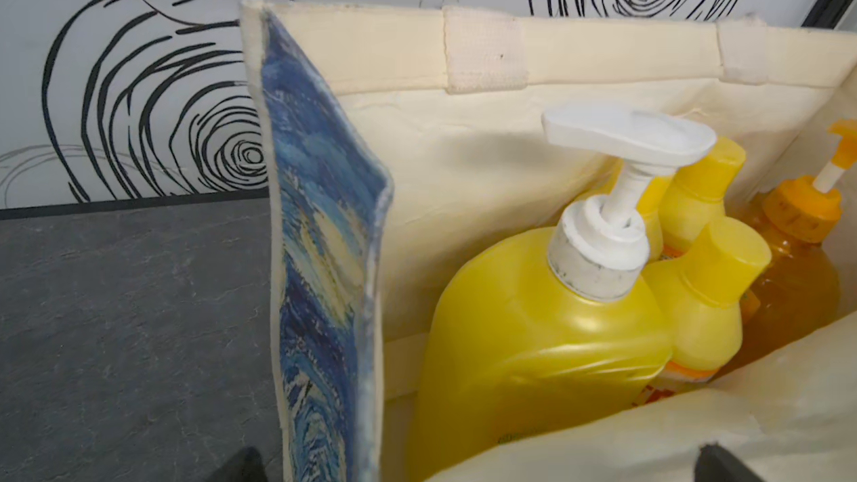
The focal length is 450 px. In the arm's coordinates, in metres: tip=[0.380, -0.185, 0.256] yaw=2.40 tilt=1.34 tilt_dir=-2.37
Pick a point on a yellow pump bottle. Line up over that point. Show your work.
Yellow pump bottle: at (535, 328)
Where the gripper would land: below the picture
Offset right in the picture ≈ 0.030 m
Offset up in the picture ≈ 0.063 m
Picture right, in the arm's axes = (cos(yaw), sin(yaw)) = (cos(2.40), sin(2.40)) = (-0.737, 0.675)
Picture up, in the arm's axes = (-sin(yaw), cos(yaw)) = (-0.675, -0.737)
Move = offset right × picture right + offset up × picture up = 0.030 × (-0.737, 0.675) + 0.063 × (-0.675, -0.737) = (-0.065, -0.026) m
Goal = tip + move = (0.380, -0.185) + (-0.065, -0.026) = (0.315, -0.211) m
Distance to move = √((-0.065)² + (-0.026)²) = 0.070 m
Lined up before moving (within 0.02 m)? 0.070 ≥ 0.02, so no
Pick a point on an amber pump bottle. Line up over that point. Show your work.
Amber pump bottle: at (797, 277)
Where the gripper would land: below the picture
Offset right in the picture ≈ 0.209 m
Offset up in the picture ≈ 0.140 m
Picture right, in the arm's axes = (cos(yaw), sin(yaw)) = (cos(2.40), sin(2.40)) = (-0.737, 0.675)
Picture up, in the arm's axes = (-sin(yaw), cos(yaw)) = (-0.675, -0.737)
Move = offset right × picture right + offset up × picture up = 0.209 × (-0.737, 0.675) + 0.140 × (-0.675, -0.737) = (-0.249, 0.038) m
Goal = tip + move = (0.380, -0.185) + (-0.249, 0.038) = (0.131, -0.147) m
Distance to move = √((-0.249)² + 0.038²) = 0.252 m
Lined up before moving (within 0.02 m)? 0.252 ≥ 0.02, so no
